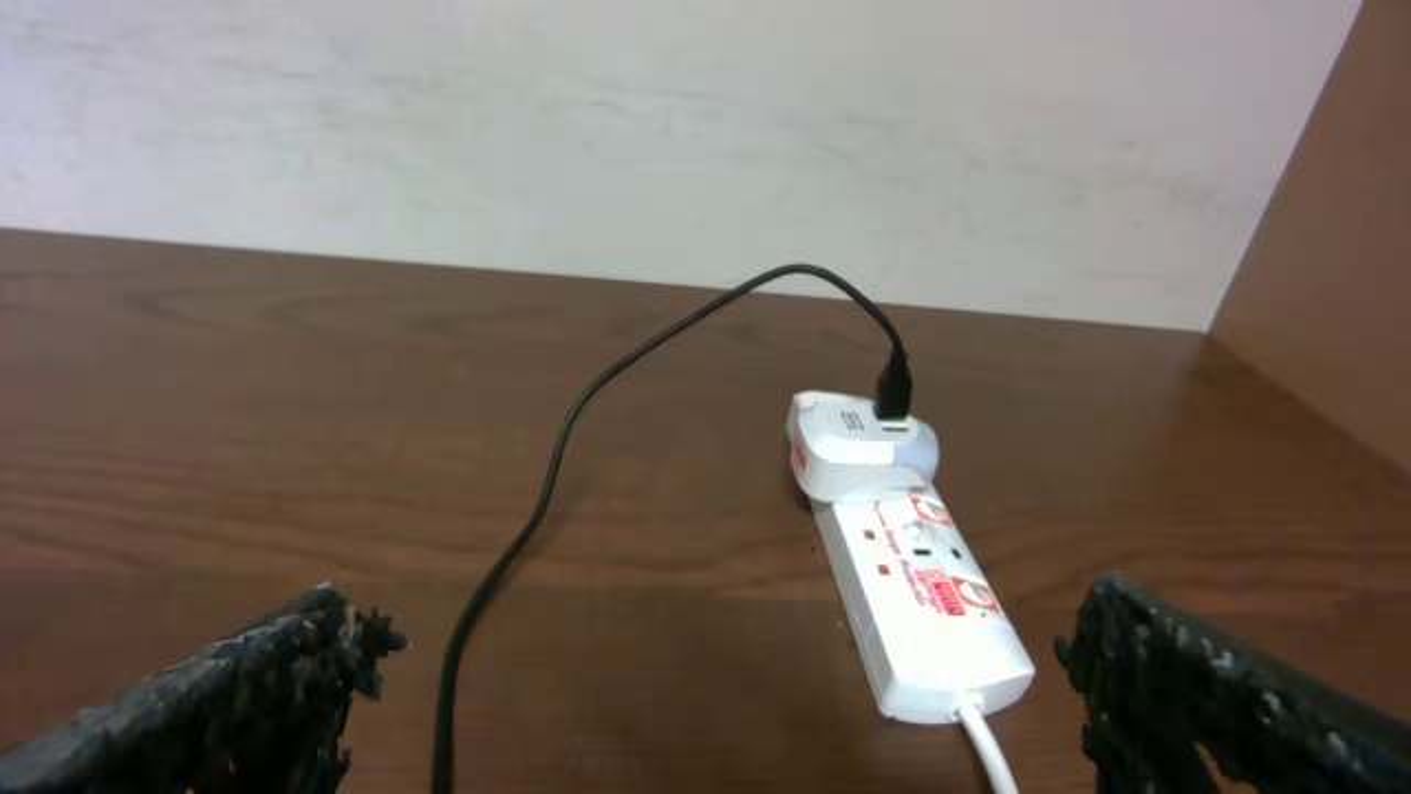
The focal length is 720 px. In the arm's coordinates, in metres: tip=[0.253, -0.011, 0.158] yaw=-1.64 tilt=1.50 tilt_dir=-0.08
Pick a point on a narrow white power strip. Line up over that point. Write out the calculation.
Narrow white power strip: pixel (949, 664)
Where the gripper would land: below the picture
Gap right in the picture ≈ 0.111 m
Gap up in the picture ≈ 0.126 m
Picture right, in the arm's axes = (cos(yaw), sin(yaw)) = (cos(-1.64), sin(-1.64)) = (-0.069, -0.998)
Picture up, in the arm's axes = (-sin(yaw), cos(yaw)) = (0.998, -0.069)
Move = gap right × picture right + gap up × picture up = 0.111 × (-0.069, -0.998) + 0.126 × (0.998, -0.069) = (0.118, -0.119) m
New position = tip + move = (0.253, -0.011) + (0.118, -0.119) = (0.371, -0.130) m
Distance to move = √(0.118² + (-0.119)²) = 0.168 m
Lined up already (within 0.02 m)? 0.168 ≥ 0.02, so no
